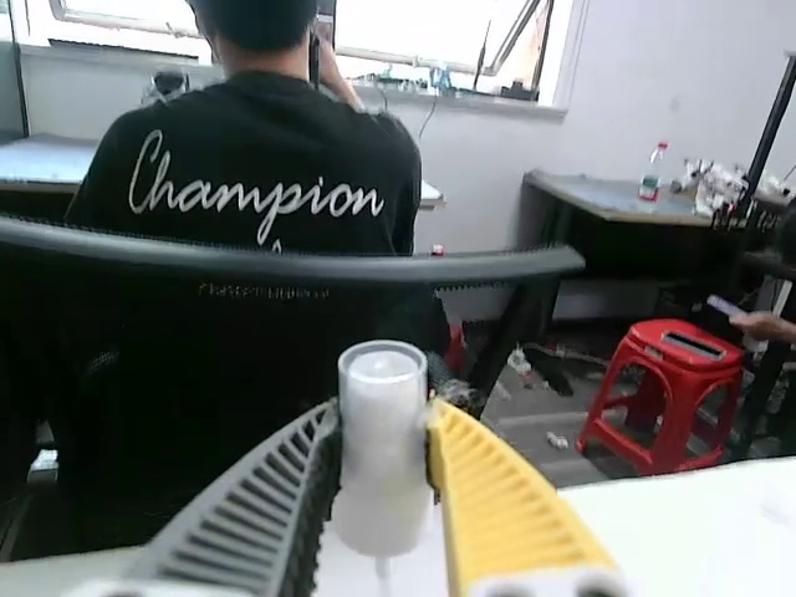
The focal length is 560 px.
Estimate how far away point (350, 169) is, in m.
0.58
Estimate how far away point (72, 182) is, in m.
1.21
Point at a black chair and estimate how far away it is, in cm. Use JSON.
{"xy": [250, 266], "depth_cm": 37.7}
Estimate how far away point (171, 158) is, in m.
0.54
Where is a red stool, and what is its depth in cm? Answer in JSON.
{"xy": [672, 374], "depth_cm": 152.4}
